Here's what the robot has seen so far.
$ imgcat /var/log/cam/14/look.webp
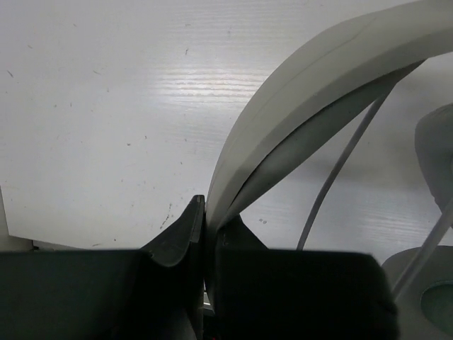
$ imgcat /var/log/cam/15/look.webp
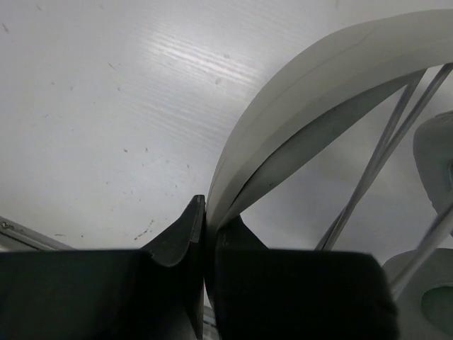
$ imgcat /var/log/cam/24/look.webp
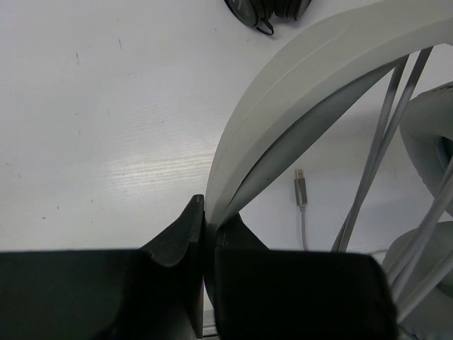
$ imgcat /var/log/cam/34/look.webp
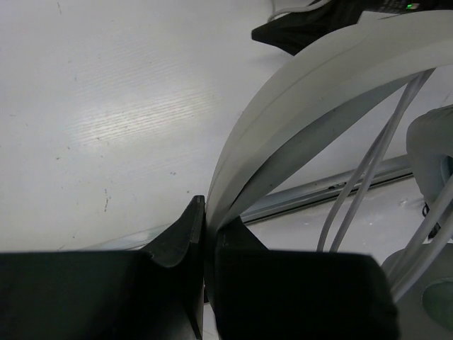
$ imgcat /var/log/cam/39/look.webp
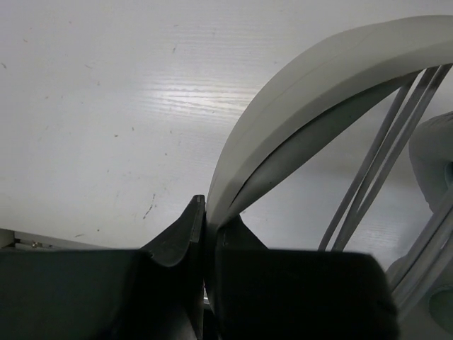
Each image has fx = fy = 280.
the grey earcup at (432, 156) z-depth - 159mm
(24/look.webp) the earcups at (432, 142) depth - 161mm
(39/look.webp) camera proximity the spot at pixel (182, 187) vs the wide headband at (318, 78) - the wide headband at (318, 78)
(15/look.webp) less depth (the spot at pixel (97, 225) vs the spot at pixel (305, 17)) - the spot at pixel (305, 17)
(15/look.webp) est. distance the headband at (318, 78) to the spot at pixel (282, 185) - 228mm
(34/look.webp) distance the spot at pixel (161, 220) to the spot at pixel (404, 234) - 447mm
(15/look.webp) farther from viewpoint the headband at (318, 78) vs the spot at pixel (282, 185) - the spot at pixel (282, 185)
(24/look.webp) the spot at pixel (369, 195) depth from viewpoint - 358mm
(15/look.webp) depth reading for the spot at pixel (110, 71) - 297mm
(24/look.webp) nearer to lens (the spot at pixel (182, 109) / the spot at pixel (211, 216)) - the spot at pixel (211, 216)
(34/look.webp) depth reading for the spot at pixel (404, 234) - 513mm
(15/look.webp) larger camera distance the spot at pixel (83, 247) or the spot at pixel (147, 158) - the spot at pixel (83, 247)
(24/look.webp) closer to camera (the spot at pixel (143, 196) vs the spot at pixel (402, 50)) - the spot at pixel (402, 50)
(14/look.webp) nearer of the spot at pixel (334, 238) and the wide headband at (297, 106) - the wide headband at (297, 106)
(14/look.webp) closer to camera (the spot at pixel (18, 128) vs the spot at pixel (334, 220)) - the spot at pixel (334, 220)
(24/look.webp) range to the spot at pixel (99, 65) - 381mm
